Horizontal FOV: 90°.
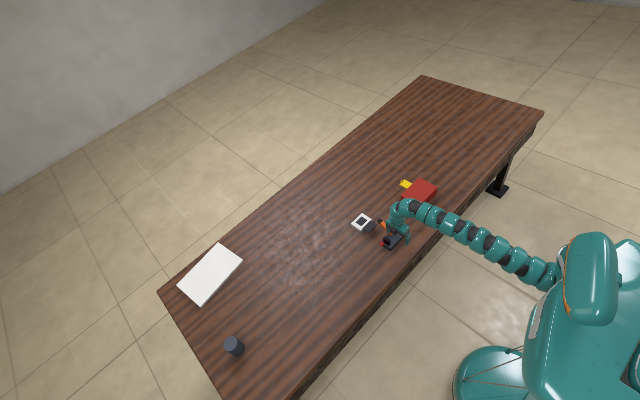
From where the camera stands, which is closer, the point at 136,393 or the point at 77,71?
the point at 136,393

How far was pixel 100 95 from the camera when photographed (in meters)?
4.53

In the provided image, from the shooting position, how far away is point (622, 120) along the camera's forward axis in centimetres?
303.2

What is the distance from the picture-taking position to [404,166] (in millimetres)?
2135

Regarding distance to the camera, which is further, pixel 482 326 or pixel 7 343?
pixel 7 343

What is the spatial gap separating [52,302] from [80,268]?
0.36m

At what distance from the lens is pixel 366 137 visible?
2.39 metres

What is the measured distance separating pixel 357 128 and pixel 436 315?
147.6 cm

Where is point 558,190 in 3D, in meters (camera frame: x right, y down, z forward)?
(1.998, -0.080, 2.702)

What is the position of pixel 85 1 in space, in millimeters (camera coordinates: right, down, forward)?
(-2879, -2437, 3960)

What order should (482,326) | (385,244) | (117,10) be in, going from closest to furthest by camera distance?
(385,244) < (482,326) < (117,10)

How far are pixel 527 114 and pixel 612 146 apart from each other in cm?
135.8

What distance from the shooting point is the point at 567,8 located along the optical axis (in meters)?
4.44

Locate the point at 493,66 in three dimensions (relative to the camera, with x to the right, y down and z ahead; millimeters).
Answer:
(2122, -1633, 3945)

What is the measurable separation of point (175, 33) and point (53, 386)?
4549 mm

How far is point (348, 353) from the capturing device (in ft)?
7.32

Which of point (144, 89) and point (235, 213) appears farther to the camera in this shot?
point (144, 89)

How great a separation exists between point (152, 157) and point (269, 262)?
10.139ft

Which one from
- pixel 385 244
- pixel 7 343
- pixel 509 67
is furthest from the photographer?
pixel 509 67

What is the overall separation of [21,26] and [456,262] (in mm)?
5246

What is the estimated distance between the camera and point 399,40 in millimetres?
4794

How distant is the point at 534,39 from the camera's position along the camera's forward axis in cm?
413.1

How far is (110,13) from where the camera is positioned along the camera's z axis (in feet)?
13.71
